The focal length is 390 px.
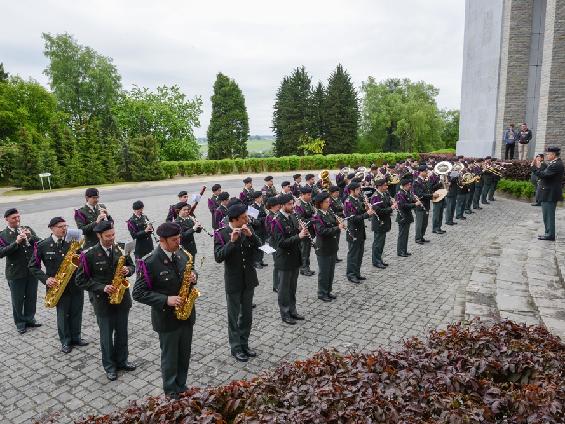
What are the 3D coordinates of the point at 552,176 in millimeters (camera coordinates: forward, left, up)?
(10207, -6928, 914)

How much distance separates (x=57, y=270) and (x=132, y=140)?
3554cm

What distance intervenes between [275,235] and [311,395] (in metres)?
4.33

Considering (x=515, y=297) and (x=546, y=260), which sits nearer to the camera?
(x=515, y=297)

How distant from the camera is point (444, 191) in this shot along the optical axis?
42.2 ft

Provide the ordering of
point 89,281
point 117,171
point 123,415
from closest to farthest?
point 123,415 < point 89,281 < point 117,171

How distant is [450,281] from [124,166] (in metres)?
35.3

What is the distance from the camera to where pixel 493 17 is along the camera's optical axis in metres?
25.5

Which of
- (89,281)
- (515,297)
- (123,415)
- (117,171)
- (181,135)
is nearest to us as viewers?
(123,415)

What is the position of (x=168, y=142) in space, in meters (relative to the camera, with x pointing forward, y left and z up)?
(49.71, 14.52, 8.84)

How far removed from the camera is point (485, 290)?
801cm

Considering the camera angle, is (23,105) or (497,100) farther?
(23,105)

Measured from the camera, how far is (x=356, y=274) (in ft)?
31.5

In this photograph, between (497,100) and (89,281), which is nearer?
(89,281)

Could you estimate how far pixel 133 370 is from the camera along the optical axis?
594cm

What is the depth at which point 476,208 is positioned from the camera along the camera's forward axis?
17808 millimetres

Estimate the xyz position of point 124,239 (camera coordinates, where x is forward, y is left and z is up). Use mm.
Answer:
(13895, 5635, -998)

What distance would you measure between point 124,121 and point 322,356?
51231 millimetres

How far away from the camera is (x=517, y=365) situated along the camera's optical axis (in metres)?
3.83

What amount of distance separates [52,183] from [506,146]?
114ft

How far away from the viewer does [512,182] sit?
19.9 metres

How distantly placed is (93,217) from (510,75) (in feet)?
83.6

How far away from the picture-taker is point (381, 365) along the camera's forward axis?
383cm
